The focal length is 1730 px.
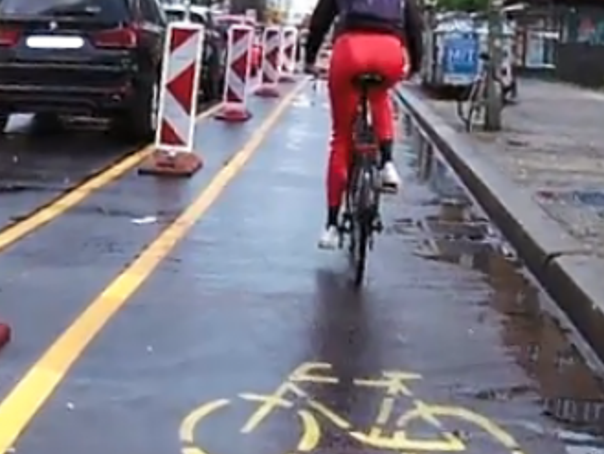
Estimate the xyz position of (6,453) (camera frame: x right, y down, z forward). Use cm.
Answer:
(-95, 73, 553)

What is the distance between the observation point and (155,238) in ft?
35.0

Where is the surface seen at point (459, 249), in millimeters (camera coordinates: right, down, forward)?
(991, 141, 11048)

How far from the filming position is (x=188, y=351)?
7199 mm

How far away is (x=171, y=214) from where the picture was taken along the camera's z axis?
39.1ft

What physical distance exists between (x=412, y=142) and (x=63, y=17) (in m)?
5.18

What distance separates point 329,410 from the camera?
20.7 ft

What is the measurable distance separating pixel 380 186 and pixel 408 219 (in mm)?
3225

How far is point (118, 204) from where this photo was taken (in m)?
12.3

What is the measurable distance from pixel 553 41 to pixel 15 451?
46.4 meters

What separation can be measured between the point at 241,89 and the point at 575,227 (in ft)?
43.7

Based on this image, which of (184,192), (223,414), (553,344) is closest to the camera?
(223,414)

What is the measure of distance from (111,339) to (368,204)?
7.42ft

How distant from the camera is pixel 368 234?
9.35 metres

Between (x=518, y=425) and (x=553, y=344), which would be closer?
(x=518, y=425)

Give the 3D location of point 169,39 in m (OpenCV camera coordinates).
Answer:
(-1.18, -1.66, 15.36)

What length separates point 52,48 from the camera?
695 inches

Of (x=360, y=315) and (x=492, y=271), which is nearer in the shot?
(x=360, y=315)

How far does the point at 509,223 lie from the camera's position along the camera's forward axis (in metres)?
11.8

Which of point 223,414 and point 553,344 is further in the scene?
point 553,344

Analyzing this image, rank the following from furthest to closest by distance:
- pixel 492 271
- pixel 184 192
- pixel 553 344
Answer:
1. pixel 184 192
2. pixel 492 271
3. pixel 553 344

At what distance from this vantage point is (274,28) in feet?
121

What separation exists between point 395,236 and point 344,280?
7.17ft
